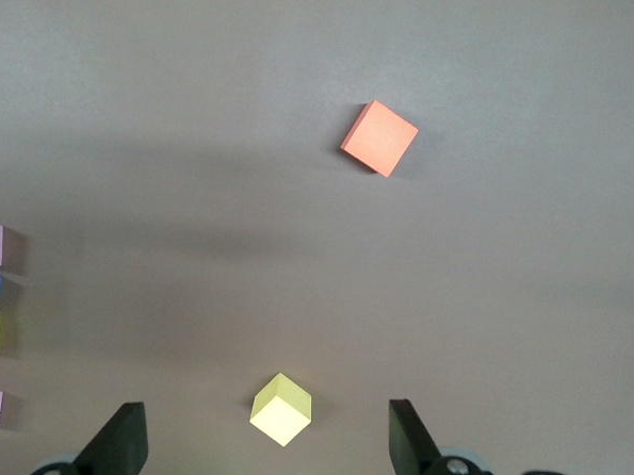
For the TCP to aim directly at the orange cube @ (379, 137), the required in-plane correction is 107 millimetres right and 157 millimetres up.
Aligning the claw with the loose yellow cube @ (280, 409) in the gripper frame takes 6 millimetres left and 194 millimetres down.
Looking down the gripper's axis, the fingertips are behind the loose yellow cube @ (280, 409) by 381 millimetres.
